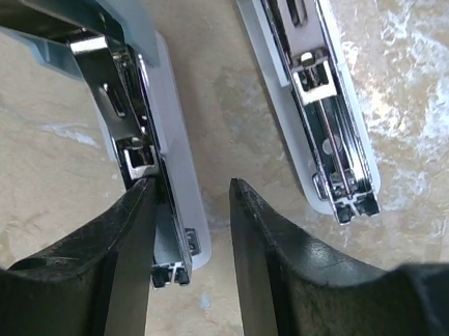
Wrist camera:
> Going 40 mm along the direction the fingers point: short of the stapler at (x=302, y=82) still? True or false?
false
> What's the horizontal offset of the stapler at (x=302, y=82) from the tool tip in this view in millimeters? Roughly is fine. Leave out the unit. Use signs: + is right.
+36
